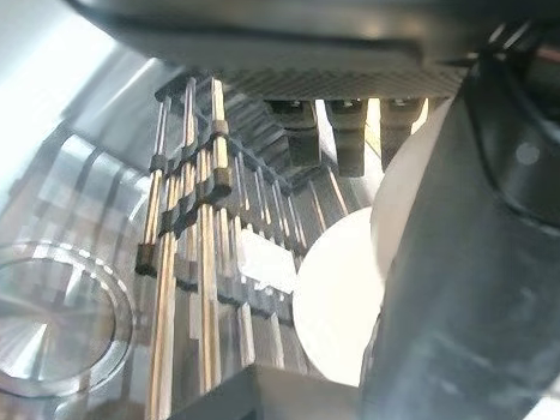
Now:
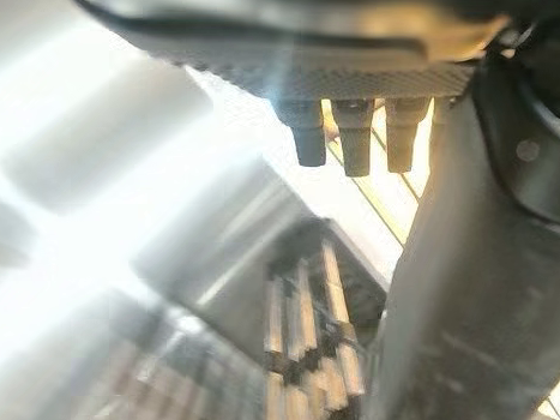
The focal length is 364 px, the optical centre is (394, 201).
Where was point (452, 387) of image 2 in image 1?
on the gripper
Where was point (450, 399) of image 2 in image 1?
on the gripper
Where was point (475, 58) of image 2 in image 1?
on the gripper
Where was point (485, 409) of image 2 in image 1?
on the gripper
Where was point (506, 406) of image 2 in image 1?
on the gripper
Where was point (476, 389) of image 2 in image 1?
on the gripper
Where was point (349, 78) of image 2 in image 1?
on the gripper
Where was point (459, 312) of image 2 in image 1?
on the gripper
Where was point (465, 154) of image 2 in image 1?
on the gripper
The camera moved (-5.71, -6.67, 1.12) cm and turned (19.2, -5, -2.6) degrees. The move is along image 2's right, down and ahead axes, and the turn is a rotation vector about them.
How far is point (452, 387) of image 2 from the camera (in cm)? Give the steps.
Same point in image 1: it moves with the camera, so can't triangulate
Depth by eye ≈ 7.5 cm
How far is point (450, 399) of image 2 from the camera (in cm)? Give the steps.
Same point in image 1: it moves with the camera, so can't triangulate
Depth by eye ≈ 7.7 cm
